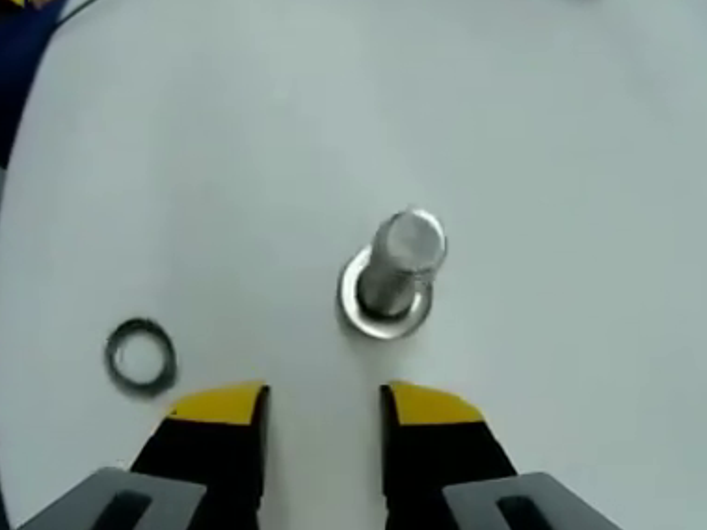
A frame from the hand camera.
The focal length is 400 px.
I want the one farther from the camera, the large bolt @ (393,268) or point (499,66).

point (499,66)

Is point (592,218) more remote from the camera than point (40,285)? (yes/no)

Yes

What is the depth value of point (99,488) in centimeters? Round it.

5

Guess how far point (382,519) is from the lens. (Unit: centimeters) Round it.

13

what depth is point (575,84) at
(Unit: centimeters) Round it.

21

